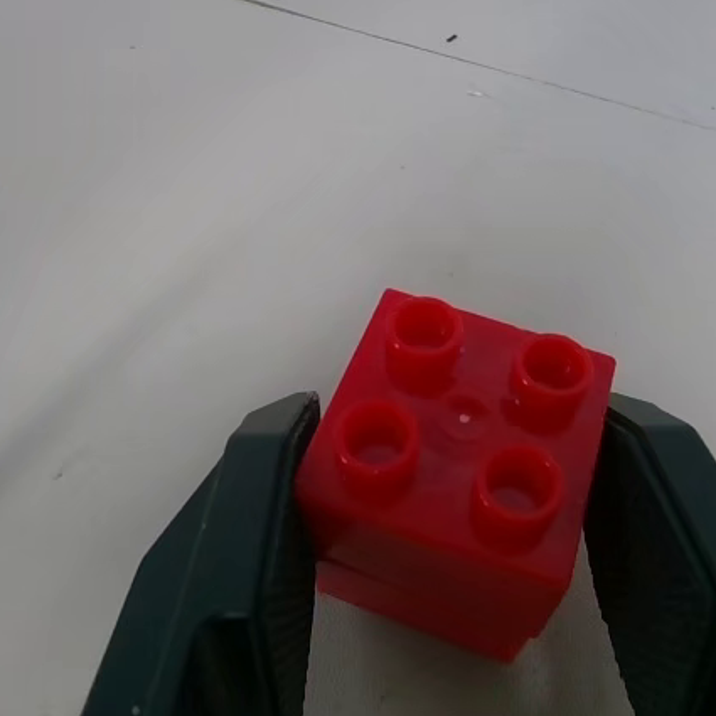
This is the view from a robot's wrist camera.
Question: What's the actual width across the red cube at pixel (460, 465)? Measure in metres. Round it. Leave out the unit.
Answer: 0.03

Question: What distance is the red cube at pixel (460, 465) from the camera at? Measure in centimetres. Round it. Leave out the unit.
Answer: 8

